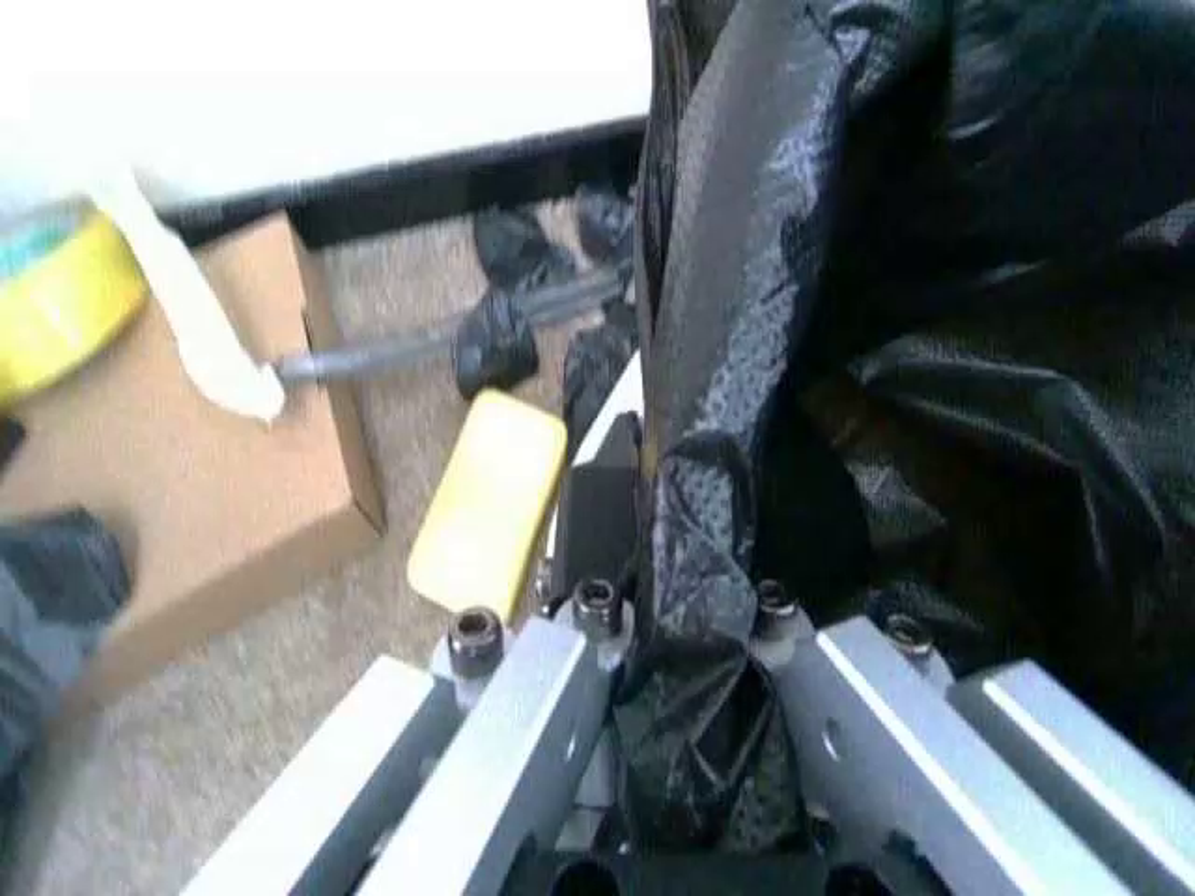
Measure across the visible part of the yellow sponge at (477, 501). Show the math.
Physical size ≈ 6.7 cm
Edges: (440, 486), (538, 527)
Apparent size = sqrt((538 - 440)^2 + (527 - 486)^2) = 106 px
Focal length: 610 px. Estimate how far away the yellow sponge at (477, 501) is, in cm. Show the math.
Distance = focal length * physical size / apparent size = 610 * 6.7 / 106 = 38.6 cm
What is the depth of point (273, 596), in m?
0.385
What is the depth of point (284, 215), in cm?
42.5
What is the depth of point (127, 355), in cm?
38.6
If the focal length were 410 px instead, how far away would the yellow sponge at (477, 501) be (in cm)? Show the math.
Distance = focal length * physical size / apparent size = 410 * 6.7 / 106 = 25.9 cm
